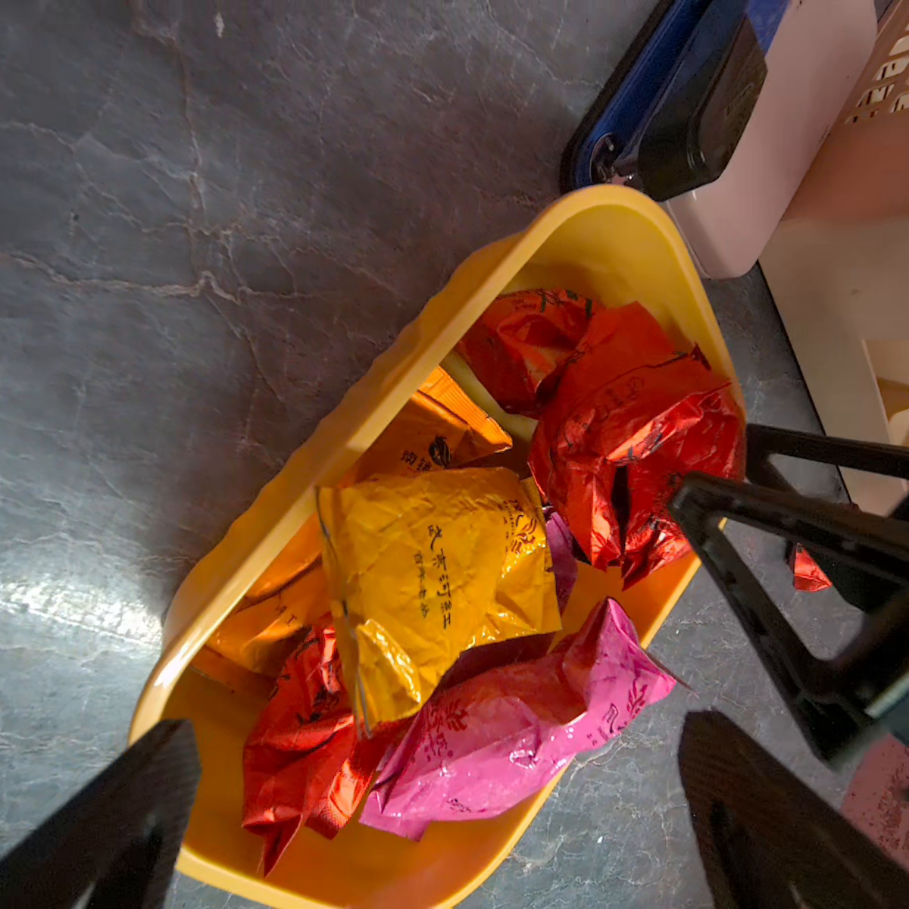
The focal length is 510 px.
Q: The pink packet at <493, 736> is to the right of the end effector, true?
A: yes
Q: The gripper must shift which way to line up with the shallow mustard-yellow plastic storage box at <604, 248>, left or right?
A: right
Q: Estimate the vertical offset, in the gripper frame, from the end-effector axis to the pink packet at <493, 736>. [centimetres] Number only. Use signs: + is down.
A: 7
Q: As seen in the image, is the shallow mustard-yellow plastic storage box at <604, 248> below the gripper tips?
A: no
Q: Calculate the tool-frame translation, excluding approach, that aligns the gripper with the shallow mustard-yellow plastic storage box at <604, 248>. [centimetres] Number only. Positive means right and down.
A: (6, -6)
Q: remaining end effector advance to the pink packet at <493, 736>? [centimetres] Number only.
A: 5
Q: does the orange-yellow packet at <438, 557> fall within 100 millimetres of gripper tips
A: yes
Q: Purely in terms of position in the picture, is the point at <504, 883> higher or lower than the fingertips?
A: lower
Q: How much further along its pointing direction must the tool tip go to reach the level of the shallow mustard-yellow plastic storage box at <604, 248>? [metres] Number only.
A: 0.14
